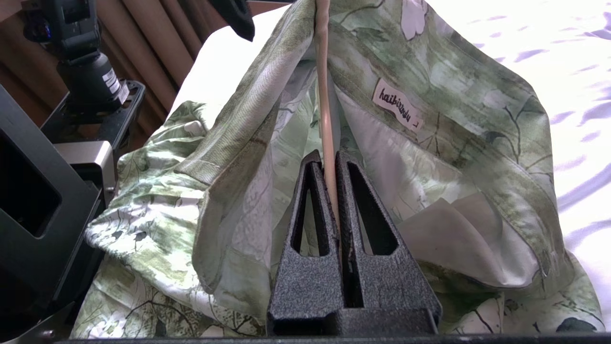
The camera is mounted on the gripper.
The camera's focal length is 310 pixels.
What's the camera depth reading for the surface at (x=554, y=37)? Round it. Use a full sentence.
From where the picture was taken, the surface at (x=554, y=37) is about 0.39 m away.
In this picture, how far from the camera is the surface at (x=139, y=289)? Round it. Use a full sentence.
In camera coordinates, the surface at (x=139, y=289) has a depth of 0.30 m.
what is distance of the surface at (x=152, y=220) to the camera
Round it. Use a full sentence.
Measured from the camera, the surface at (x=152, y=220) is 0.36 m away.
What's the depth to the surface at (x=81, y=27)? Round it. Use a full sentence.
The distance from the camera to the surface at (x=81, y=27) is 0.53 m.
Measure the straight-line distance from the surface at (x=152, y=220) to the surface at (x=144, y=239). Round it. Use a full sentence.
The surface at (x=144, y=239) lies at a distance from the surface at (x=152, y=220) of about 0.02 m.
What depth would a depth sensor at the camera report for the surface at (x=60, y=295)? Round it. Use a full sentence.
Judging by eye, the surface at (x=60, y=295) is 0.37 m from the camera.
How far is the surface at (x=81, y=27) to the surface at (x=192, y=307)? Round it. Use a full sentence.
Measured in 3D, the distance from the surface at (x=81, y=27) to the surface at (x=192, y=307) is 0.54 m.
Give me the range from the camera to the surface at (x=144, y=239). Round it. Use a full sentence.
The estimated depth of the surface at (x=144, y=239) from the camera is 0.34 m.
